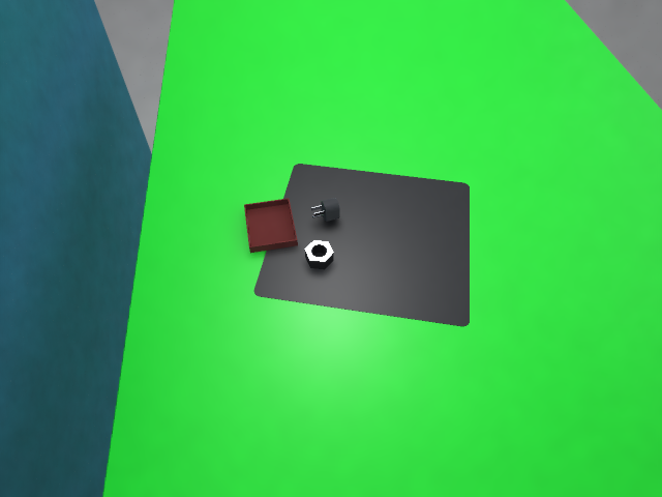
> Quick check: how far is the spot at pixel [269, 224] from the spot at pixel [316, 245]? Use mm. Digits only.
98
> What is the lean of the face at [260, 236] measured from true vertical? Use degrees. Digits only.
90
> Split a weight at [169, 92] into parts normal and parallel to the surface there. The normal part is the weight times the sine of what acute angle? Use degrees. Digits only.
90
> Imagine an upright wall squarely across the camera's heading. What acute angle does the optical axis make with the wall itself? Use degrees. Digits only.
38
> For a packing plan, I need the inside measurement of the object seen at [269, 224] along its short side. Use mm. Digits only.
71
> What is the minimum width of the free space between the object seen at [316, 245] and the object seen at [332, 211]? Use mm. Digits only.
49
